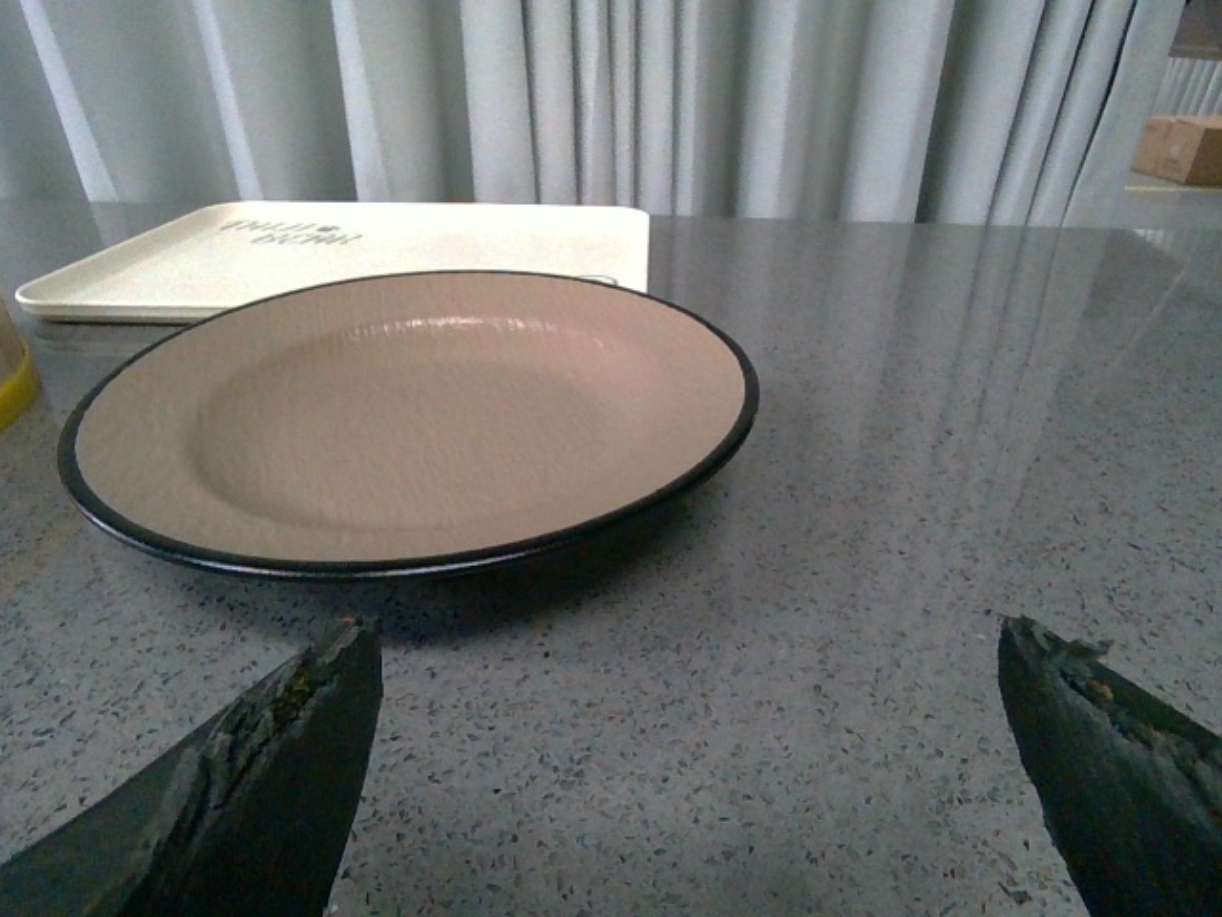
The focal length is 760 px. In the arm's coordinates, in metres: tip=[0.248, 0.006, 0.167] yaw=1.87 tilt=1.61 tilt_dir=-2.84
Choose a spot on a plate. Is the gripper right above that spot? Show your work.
Plate: at (411, 413)
Going straight down, the gripper lands: below the picture
Offset right in the picture ≈ -0.091 m
Offset up in the picture ≈ 0.201 m
Picture right, in the arm's axes = (cos(yaw), sin(yaw)) = (cos(1.87), sin(1.87)) = (-0.295, 0.956)
Picture up, in the arm's axes = (-sin(yaw), cos(yaw)) = (-0.956, -0.295)
Move = offset right · picture right + offset up · picture up = -0.091 · (-0.295, 0.956) + 0.201 · (-0.956, -0.295) = (-0.165, -0.146) m
New position = tip + move = (0.248, 0.006) + (-0.165, -0.146) = (0.083, -0.140) m
Distance to move = √((-0.165)² + (-0.146)²) = 0.220 m
Lined up (within 0.02 m)? 0.220 ≥ 0.02, so no
